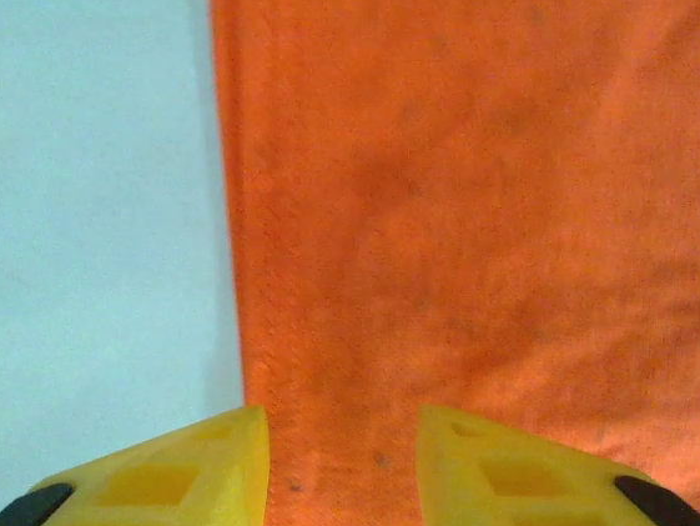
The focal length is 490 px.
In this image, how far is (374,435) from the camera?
12.6 centimetres

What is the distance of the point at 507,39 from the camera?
0.329ft

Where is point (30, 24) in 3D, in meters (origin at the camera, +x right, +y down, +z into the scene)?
(-0.085, -0.064, 0.125)

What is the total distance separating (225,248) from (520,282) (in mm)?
73

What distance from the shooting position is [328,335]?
0.12 metres

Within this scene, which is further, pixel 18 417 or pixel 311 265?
pixel 18 417

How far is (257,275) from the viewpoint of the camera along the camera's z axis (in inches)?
4.82

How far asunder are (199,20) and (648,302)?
12.1 centimetres

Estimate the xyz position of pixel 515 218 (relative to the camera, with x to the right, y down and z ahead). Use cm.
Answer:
(3.6, -1.0, 10.7)

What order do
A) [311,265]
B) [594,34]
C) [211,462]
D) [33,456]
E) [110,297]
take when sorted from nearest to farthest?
[211,462] < [594,34] < [311,265] < [110,297] < [33,456]

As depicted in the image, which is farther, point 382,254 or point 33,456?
point 33,456

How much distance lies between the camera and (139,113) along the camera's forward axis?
12.4 cm

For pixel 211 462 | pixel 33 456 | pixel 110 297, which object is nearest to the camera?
pixel 211 462

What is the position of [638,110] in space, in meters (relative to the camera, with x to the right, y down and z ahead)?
(0.057, -0.030, 0.098)

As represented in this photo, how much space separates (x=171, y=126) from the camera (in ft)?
0.40

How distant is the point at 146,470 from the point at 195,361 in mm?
67

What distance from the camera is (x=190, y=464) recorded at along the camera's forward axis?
0.234 ft

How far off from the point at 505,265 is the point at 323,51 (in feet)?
0.20

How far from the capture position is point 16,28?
126 mm

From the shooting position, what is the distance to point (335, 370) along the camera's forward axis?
0.12m

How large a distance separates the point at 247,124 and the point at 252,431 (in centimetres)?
7.0

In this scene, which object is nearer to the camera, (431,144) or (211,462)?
(211,462)

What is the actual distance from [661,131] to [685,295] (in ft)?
0.11
